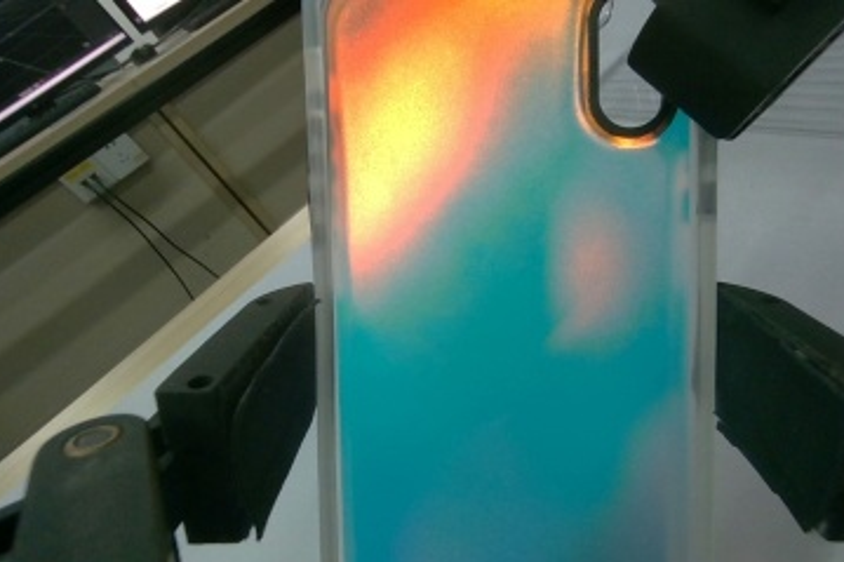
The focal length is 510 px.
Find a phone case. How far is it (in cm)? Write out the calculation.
Position in the image: (504, 208)
Edge pixels: (316, 282), (697, 282)
Size in pixels = 697 - 316 = 381 px
True size: about 6.5 cm
Depth = focal length * true size / size in pixels = 510 * 6.5 / 381 = 8.7 cm
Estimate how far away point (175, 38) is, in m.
1.308
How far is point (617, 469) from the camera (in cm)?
8.9
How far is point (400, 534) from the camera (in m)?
0.090
